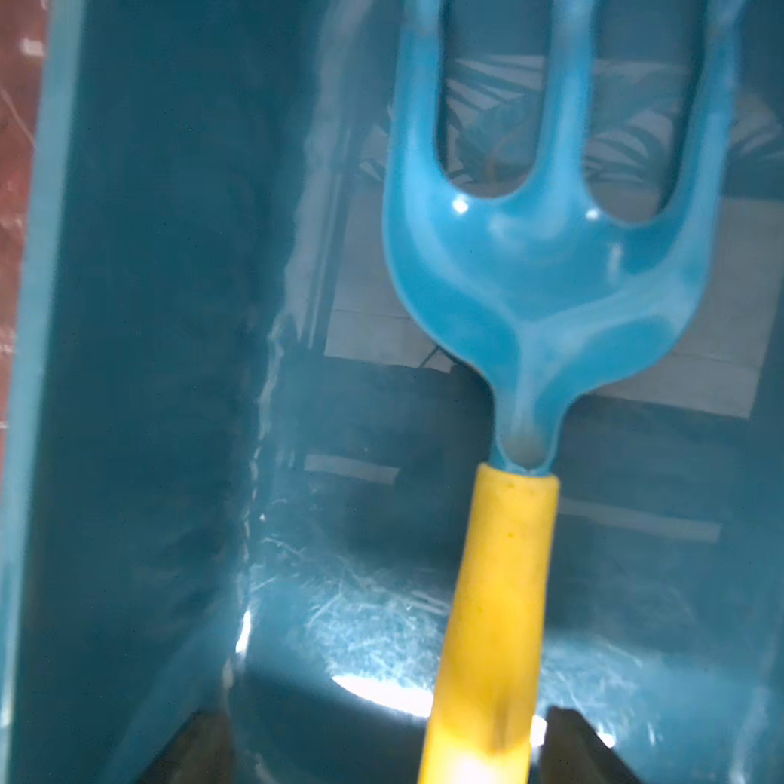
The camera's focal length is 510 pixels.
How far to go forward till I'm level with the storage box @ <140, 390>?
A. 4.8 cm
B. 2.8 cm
B
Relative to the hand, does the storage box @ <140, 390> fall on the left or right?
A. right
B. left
B
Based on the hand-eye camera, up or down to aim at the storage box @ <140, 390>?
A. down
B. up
B
